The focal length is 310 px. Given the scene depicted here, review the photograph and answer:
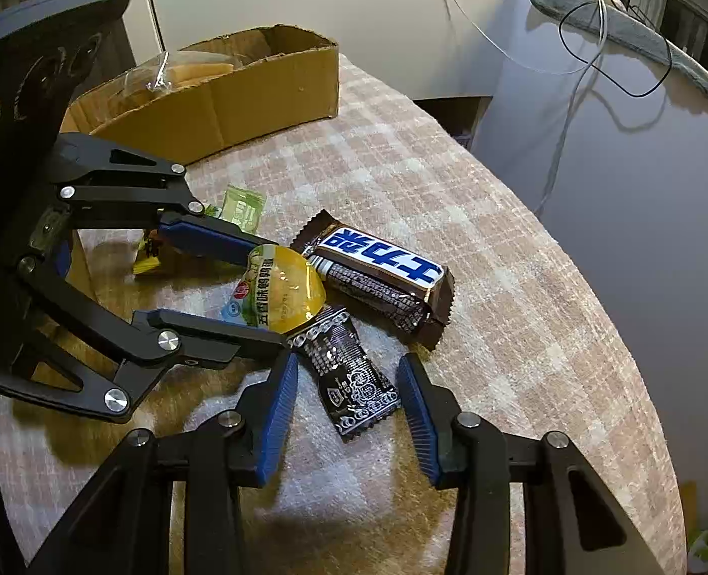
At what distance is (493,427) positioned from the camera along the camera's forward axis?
0.073 metres

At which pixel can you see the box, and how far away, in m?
(241, 100), 0.176 m

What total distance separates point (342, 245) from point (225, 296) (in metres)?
0.062

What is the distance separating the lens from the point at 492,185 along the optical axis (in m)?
0.190

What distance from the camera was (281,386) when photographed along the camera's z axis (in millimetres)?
95

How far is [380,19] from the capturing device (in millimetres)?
347

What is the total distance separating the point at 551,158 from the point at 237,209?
0.600 metres

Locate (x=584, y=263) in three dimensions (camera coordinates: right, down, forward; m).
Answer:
(0.457, -0.046, 0.492)

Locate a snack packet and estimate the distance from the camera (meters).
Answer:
[282, 286], 0.124 meters

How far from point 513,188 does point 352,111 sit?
543 millimetres

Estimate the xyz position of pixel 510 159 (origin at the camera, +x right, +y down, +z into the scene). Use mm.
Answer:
(355, -285, 594)

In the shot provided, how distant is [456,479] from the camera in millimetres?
63

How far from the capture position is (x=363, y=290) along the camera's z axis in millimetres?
127

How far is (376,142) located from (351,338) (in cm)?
15.2

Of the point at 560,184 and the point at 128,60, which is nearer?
the point at 128,60

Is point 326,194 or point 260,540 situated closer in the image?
point 260,540

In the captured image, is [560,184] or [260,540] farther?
[560,184]

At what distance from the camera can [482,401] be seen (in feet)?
0.393

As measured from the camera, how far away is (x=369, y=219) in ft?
0.557
